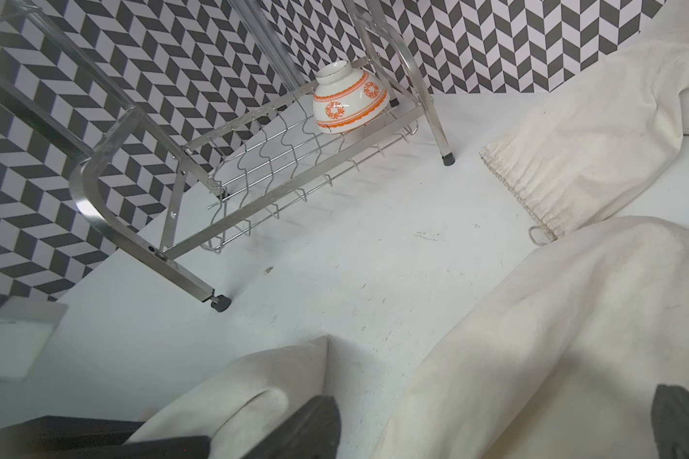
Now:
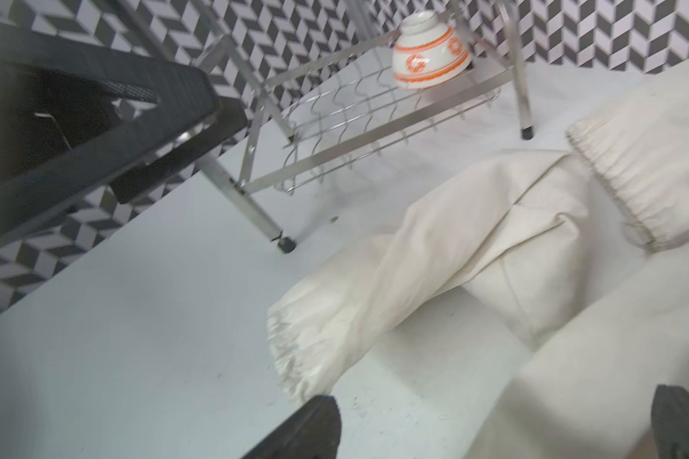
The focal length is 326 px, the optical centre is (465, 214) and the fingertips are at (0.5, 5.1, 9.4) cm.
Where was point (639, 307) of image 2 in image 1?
[508, 295]
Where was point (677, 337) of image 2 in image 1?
[533, 316]
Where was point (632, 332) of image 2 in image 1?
[501, 318]
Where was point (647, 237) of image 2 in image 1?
[551, 237]
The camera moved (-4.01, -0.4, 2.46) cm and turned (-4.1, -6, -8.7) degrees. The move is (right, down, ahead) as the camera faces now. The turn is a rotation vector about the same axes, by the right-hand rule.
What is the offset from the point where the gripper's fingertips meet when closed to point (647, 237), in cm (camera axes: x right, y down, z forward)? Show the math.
Same point in image 1: (551, 237)
Lens distortion: small
Without the rotation = (551, 237) rotated by (4.1, 6, 8.7) degrees = (585, 230)
Shift in x = 585 − 647 = -62 px
Pixels from centre = 585 − 465 = 120 px
Depth = (focal length × move right − pixels from centre × move ahead) / shift = (326 × (-4.01) − 120 × 2.46) / (-62) = (-1307.26 − 295.2) / (-62) = -1602.46 / (-62) = 25.8 cm
Right of the camera ≈ 14.3 cm
Down from the camera ≈ 1.7 cm
From the fingertips = (right, down, depth) − fingertips = (14.3, 1.7, 25.8) − (0.5, 5.1, 9.4) = (13.8, -3.4, 16.4) cm
Would closing now pinch that exact spot? no
